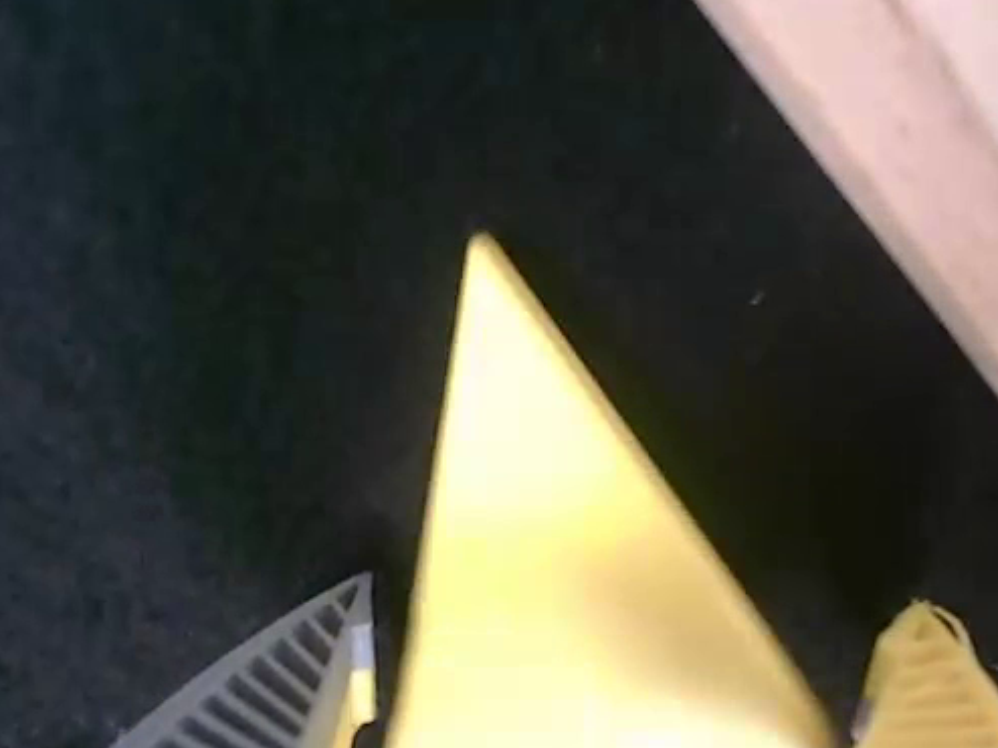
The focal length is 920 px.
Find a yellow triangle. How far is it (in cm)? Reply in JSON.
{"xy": [576, 635], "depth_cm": 10.4}
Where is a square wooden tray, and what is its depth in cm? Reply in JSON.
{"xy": [940, 191], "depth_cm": 9.1}
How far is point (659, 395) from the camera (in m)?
0.104
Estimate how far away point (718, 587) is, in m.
0.101
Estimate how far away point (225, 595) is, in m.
0.115
